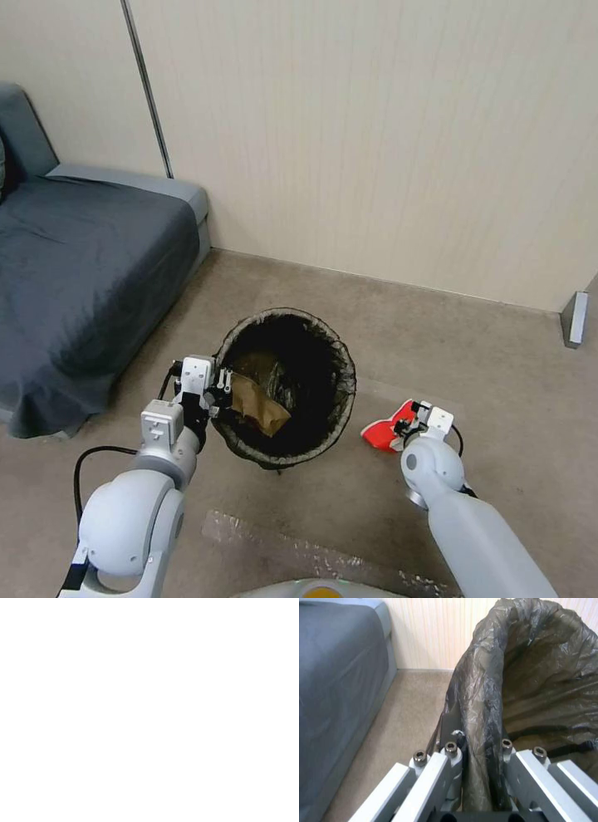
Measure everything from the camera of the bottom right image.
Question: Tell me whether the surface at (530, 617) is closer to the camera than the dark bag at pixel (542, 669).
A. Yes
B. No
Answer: A.

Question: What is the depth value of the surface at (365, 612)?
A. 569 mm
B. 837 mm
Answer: A.

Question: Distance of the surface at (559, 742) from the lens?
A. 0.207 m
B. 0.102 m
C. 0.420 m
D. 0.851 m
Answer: A.

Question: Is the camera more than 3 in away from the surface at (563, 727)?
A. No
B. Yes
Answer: B.

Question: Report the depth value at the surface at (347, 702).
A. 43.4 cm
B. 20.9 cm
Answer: A.

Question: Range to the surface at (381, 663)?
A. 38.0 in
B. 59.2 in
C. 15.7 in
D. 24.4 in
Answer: D.

